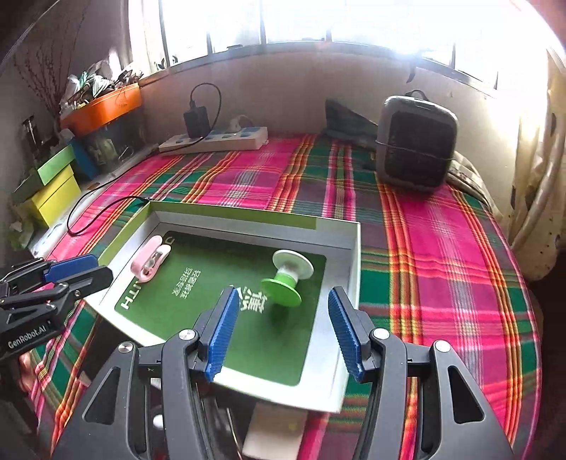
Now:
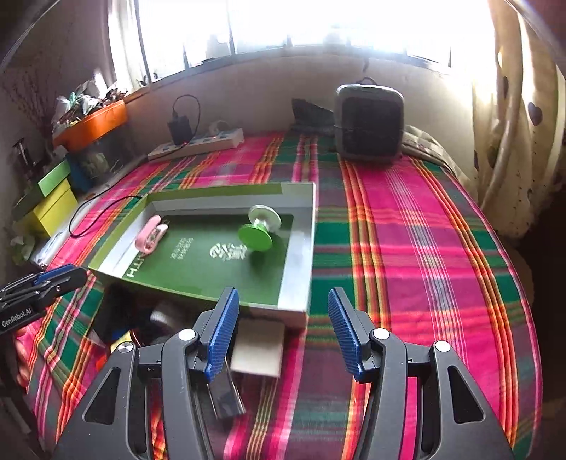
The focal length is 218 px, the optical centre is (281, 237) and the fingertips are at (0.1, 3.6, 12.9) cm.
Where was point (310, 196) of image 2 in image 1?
[350, 238]
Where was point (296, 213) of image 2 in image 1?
[329, 255]
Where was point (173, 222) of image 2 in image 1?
[178, 243]
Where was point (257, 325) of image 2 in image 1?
[276, 414]
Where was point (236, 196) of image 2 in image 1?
[257, 223]
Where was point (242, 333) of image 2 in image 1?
[259, 420]
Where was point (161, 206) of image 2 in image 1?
[165, 217]
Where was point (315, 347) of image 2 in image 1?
[338, 429]
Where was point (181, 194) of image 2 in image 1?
[190, 209]
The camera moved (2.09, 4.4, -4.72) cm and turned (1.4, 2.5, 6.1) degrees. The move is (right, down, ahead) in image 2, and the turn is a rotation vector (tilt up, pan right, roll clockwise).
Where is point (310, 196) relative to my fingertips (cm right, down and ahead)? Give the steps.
Match in image 1: (350, 238)
Lens distortion: small
With the camera's turn undone = (350, 238) rotated by (-1.4, -2.5, -6.1) degrees = (340, 237)
Disparity in y = 237 - 196 = 41 px
Pixels from centre = 237 - 237 = 0 px
Depth = (focal length × move down - pixels from centre × move ahead) / disparity = (218 × 4.4 - 0 × (-4.72)) / 41 = (959.2 - 0) / 41 = 959.2 / 41 = 23.4 cm
Right of the camera = (x - centre x) × depth / focal length = (310 - 281) × 23.4 / 218 = 3.1 cm
Down from the camera = (y - centre y) × depth / focal length = (196 - 237) × 23.4 / 218 = -4.4 cm
Offset = (right, down, depth) - fingertips = (3.1, -4.4, 23.4) - (0.1, 3.6, 12.9) = (3.0, -8.0, 10.5) cm
Between the fingers? no
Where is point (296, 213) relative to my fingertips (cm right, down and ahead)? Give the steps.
Match in image 1: (329, 255)
Lens distortion: small
With the camera's turn undone = (329, 255) rotated by (-1.4, -2.5, -6.1) degrees = (321, 256)
Disparity in y = 256 - 213 = 43 px
Pixels from centre = 256 - 237 = 19 px
Depth = (focal length × move down - pixels from centre × move ahead) / disparity = (218 × 4.4 - 19 × (-4.72)) / 43 = (959.2 - (-89.68)) / 43 = 1048.88 / 43 = 24.4 cm
Right of the camera = (x - centre x) × depth / focal length = (296 - 281) × 24.4 / 218 = 1.7 cm
Down from the camera = (y - centre y) × depth / focal length = (213 - 237) × 24.4 / 218 = -2.7 cm
Offset = (right, down, depth) - fingertips = (1.7, -2.7, 24.4) - (0.1, 3.6, 12.9) = (1.6, -6.3, 11.5) cm
Between the fingers? no
